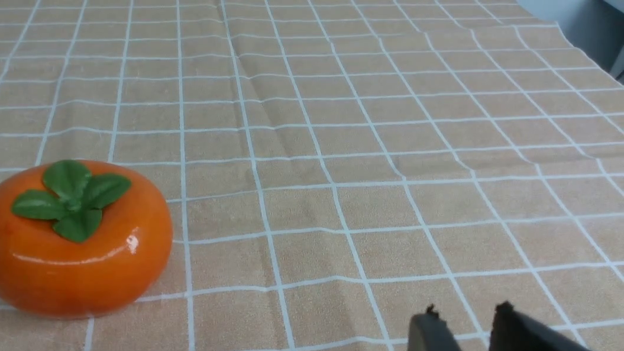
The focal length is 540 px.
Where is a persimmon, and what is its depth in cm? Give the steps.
Position in the image: (73, 224)
Endpoints: (73, 160), (73, 318)
Apparent size = 318 - 160 = 158 px
True size ~ 7.6 cm
Depth = focal length * true size / apparent size = 540 * 7.6 / 158 = 26.0 cm
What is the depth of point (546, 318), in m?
0.275
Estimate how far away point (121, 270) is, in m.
0.236
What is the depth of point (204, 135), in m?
0.391
